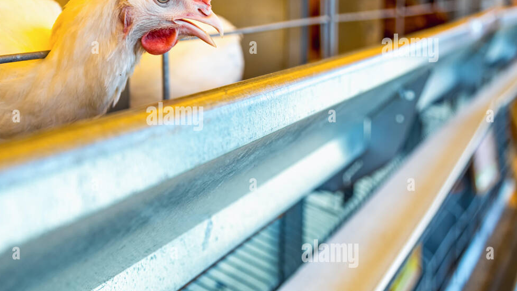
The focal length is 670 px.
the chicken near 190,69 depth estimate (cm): 69.6
